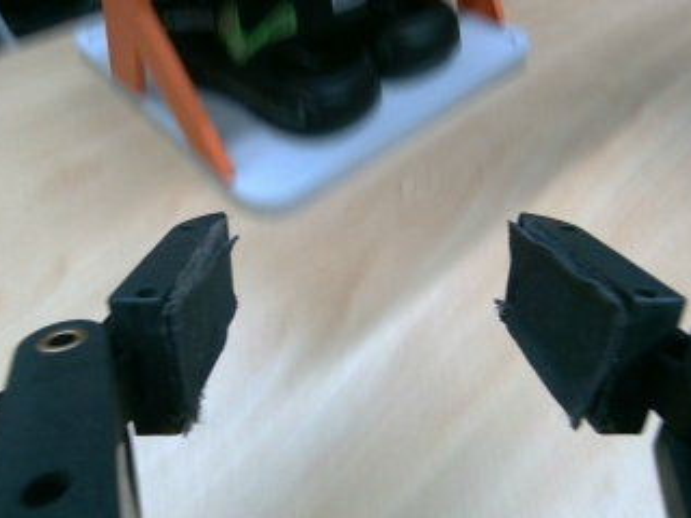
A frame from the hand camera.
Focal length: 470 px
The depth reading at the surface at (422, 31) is 29 cm.
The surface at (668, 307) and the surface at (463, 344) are 13 cm apart.
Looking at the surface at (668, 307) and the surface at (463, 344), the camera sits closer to the surface at (668, 307).
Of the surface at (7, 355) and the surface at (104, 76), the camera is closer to the surface at (7, 355).
